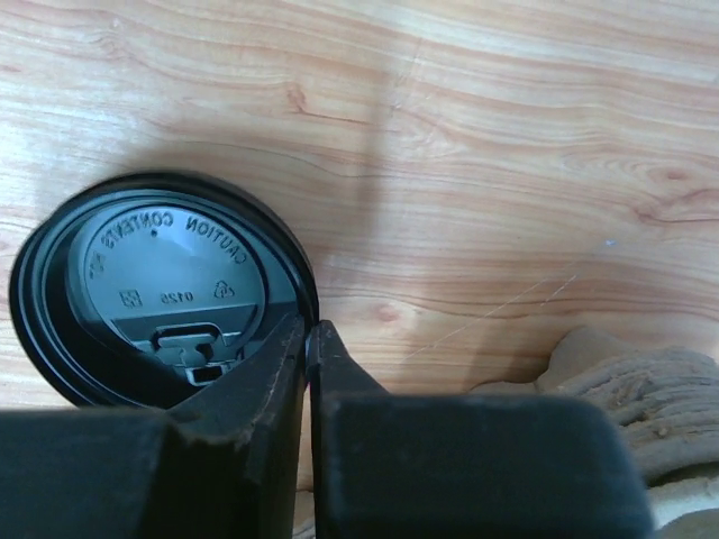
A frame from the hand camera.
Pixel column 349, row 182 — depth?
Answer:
6.2 inches
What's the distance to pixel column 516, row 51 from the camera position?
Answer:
5.6 inches
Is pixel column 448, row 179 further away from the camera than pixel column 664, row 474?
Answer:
yes
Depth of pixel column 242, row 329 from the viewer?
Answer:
6.4 inches
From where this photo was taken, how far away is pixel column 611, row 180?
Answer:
6.5 inches
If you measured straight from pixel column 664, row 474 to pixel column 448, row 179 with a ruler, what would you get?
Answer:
3.9 inches
